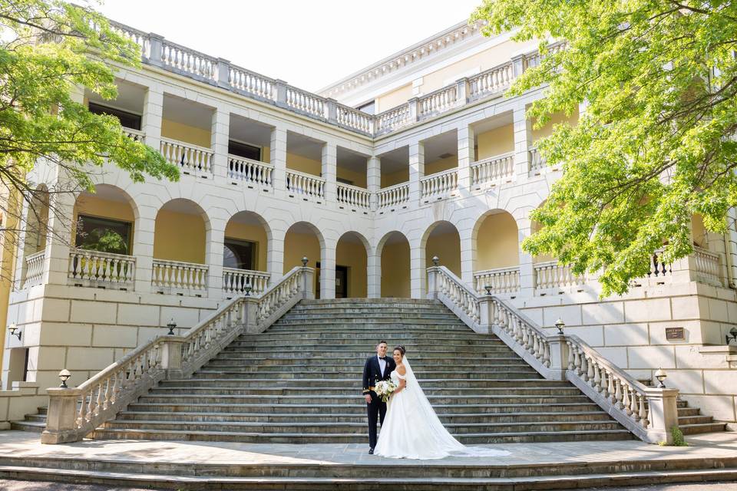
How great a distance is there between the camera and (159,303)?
17.6 metres

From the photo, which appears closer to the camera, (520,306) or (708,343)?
(708,343)

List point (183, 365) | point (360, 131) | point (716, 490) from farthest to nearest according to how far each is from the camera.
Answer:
point (360, 131)
point (183, 365)
point (716, 490)

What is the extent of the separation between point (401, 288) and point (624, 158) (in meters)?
17.9

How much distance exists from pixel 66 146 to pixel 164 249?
1019 centimetres

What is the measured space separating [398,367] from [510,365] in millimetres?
6203

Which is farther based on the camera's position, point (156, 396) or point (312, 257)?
point (312, 257)

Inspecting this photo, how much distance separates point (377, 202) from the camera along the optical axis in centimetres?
2477

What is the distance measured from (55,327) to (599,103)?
543 inches

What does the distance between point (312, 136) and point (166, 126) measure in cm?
526

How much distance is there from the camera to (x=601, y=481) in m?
8.34

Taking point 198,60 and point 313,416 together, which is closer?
point 313,416

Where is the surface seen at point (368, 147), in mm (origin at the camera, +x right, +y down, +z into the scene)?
(-16, -4042, 25047)

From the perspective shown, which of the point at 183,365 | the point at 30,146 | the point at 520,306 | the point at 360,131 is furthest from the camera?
the point at 360,131

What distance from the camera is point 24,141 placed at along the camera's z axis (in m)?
11.3

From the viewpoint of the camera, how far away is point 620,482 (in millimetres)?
8422

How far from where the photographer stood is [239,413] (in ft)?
39.7

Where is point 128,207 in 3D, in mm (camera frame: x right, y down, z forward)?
(-8201, -1299, 20734)

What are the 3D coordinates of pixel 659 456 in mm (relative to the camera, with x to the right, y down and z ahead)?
(4499, 3274, 9391)

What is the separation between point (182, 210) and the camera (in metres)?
21.6

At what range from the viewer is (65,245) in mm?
16062

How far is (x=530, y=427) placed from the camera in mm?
11555

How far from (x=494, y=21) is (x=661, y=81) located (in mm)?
3623
